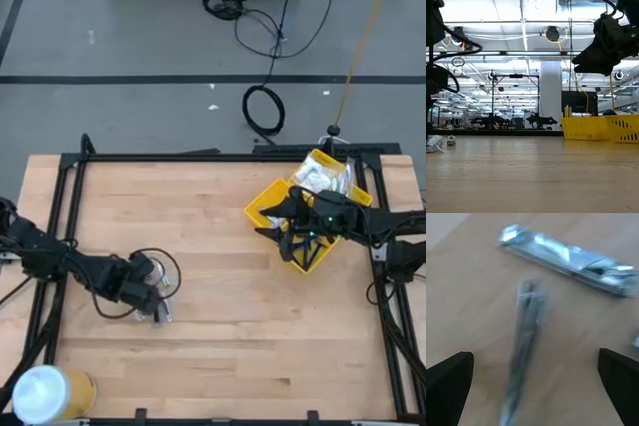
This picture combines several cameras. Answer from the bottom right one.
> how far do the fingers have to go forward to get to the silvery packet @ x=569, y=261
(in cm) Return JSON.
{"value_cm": 1.2}
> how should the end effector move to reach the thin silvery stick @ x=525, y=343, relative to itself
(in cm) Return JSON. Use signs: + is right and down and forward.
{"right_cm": -0.6, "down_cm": -0.6, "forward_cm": 0.2}
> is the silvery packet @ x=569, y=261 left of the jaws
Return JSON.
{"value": false}
